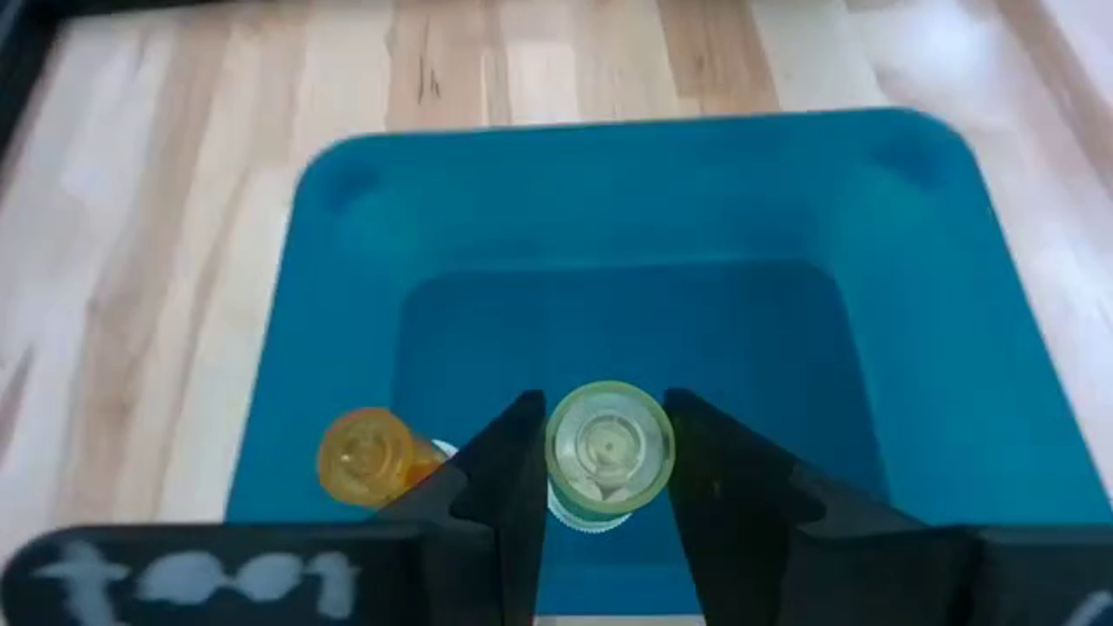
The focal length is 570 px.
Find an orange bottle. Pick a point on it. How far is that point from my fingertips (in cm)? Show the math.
Where the fingertips would meet: pixel (613, 417), depth ≈ 11.0 cm
Orange bottle: pixel (369, 456), depth ≈ 12.8 cm
Ahead = object depth - fingertip depth = 12.8 - 11.0 = 1.8 cm
Right of the fingertips ≈ -5.4 cm
Down from the fingertips ≈ 1.2 cm
Straight-line distance = √(ahead² + right² + down²) = √(1.8² + (-5.4)² + 1.2²) = 5.8 cm
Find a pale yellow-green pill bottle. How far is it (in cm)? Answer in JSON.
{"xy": [607, 446], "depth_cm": 9.2}
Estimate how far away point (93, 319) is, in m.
0.217
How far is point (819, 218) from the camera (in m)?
0.191
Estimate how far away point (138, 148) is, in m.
0.250
